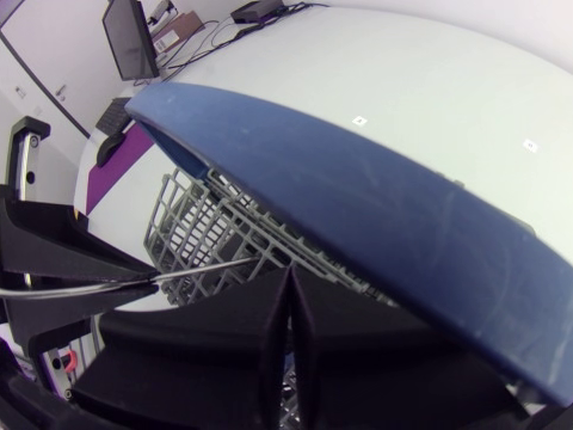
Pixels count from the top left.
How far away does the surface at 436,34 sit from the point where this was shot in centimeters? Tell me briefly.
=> 39.1 centimetres or so.
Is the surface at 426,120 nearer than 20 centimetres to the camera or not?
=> no
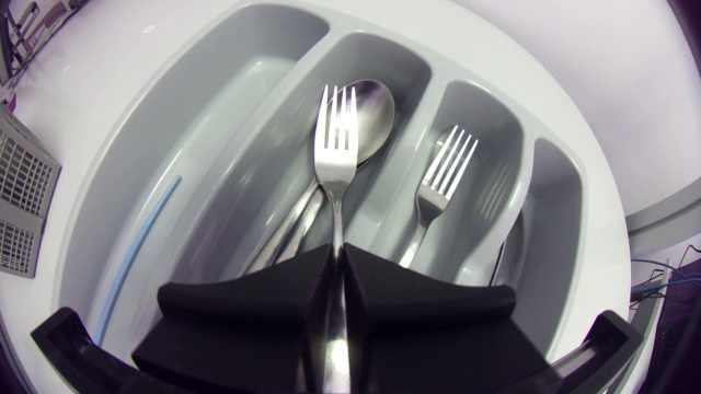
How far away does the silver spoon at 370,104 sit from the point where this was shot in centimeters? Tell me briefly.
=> 14.1 centimetres or so.
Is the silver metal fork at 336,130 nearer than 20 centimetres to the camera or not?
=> yes
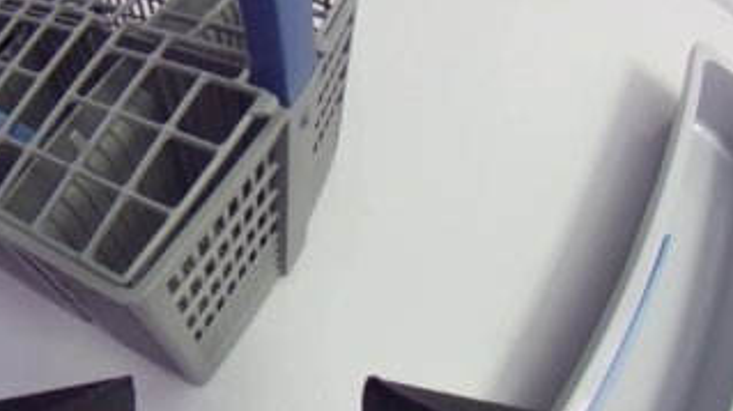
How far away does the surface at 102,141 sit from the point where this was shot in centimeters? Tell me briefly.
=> 12.6 centimetres or so.
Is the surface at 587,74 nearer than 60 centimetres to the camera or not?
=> yes
